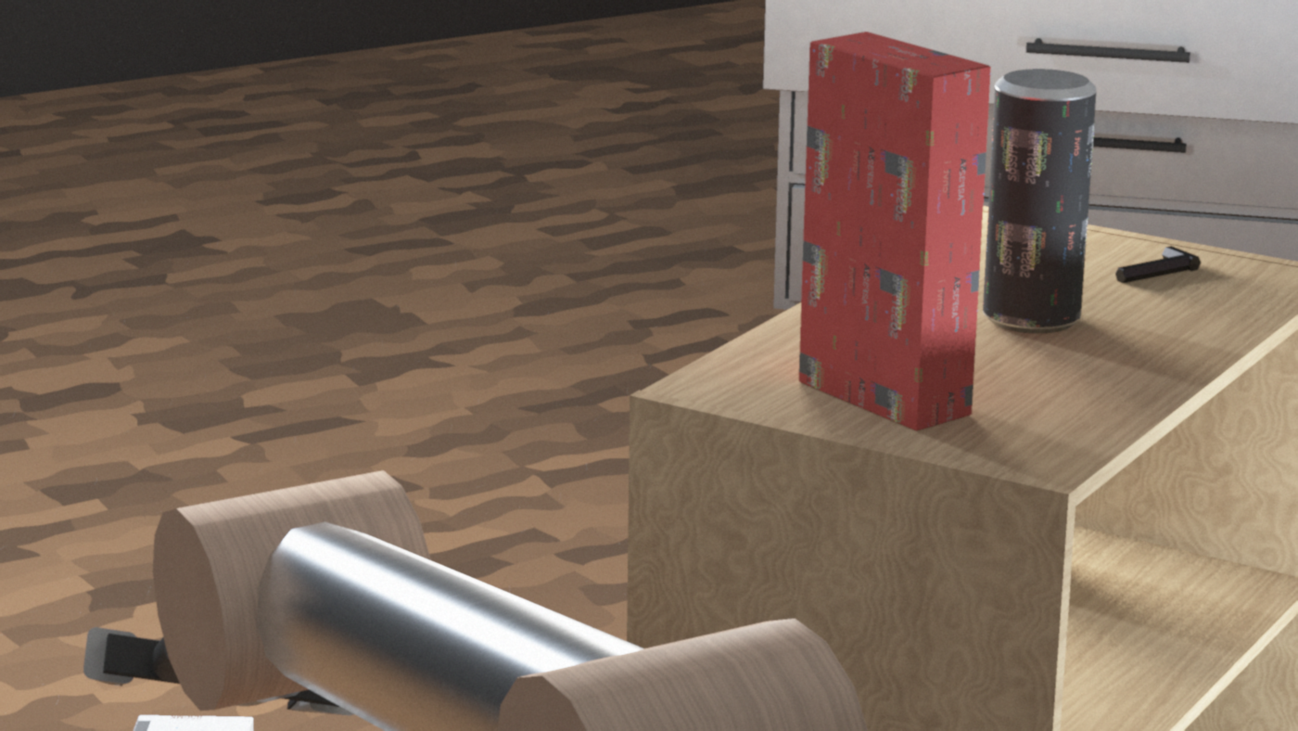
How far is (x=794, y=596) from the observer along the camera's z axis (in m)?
1.432

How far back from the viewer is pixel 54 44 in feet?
14.091

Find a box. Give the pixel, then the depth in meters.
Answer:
(893, 226), 1.391 meters

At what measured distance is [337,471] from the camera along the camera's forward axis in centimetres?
289.9

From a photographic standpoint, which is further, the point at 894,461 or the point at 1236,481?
the point at 1236,481

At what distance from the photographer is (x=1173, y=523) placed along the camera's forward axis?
175.5 cm

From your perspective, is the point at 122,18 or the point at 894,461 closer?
the point at 894,461

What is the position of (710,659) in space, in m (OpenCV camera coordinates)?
(0.024, 0.113, 1.120)

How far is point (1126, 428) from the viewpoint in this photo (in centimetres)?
141.7

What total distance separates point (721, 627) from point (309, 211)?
2361 mm

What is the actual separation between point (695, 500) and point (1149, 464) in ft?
1.358

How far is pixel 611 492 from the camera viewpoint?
9.379 ft

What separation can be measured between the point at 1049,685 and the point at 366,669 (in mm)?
323

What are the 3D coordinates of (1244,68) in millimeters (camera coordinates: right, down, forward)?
(609, -304, 2960)

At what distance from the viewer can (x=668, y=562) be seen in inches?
57.75

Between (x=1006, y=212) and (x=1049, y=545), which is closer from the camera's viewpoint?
(x=1049, y=545)

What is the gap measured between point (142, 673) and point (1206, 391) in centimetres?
59.5

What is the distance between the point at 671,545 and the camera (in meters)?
1.462
